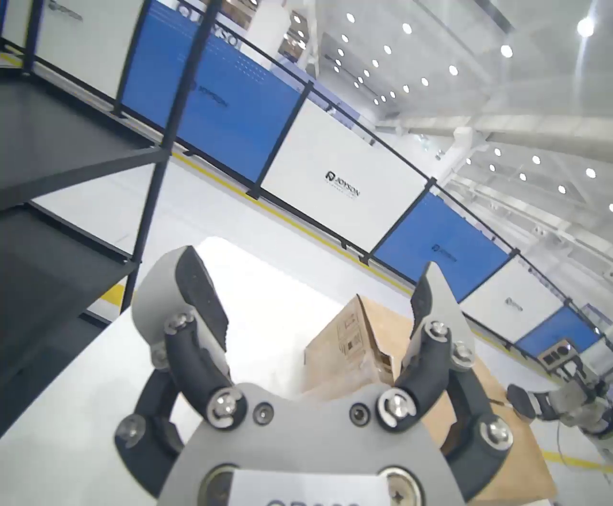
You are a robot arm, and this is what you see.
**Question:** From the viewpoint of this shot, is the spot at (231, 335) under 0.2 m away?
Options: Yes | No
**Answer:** No

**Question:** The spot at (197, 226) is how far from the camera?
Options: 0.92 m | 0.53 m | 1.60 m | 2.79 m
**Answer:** 1.60 m

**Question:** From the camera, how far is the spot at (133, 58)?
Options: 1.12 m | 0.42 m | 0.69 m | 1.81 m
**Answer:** 1.81 m

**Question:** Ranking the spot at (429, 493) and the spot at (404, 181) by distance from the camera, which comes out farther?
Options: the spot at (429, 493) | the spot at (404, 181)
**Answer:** the spot at (404, 181)

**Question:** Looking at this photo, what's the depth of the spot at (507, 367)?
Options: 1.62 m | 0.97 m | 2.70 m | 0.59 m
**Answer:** 2.70 m

